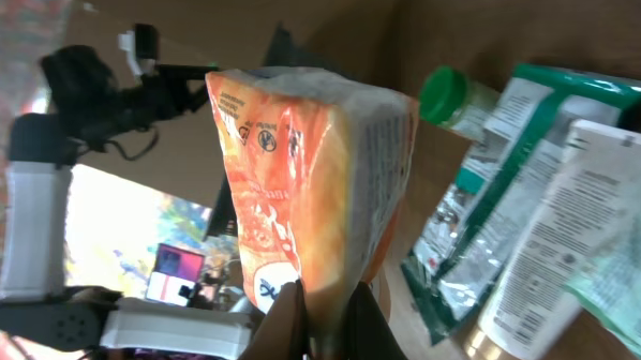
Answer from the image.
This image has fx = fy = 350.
The point at (164, 304) vs the point at (293, 304): is the first one nearer the camera?
A: No
B: Yes
A
